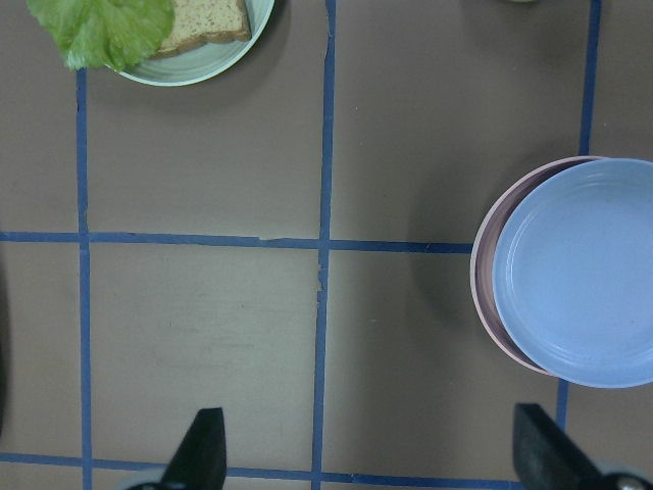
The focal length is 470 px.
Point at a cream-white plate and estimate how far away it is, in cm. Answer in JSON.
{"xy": [187, 68], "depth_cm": 44.7}
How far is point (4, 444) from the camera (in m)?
0.502
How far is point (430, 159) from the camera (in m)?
0.455
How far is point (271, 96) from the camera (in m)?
0.455
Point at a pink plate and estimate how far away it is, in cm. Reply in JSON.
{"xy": [491, 229], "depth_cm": 44.4}
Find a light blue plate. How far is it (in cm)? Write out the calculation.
Pixel: (572, 273)
Edges: (572, 167), (572, 381)
Span in the image = 381 - 167 = 214 px
Actual span ≈ 19.3 cm
Distance from the camera = focal length * actual span / span in the image = 470 * 19.3 / 214 = 42.4 cm
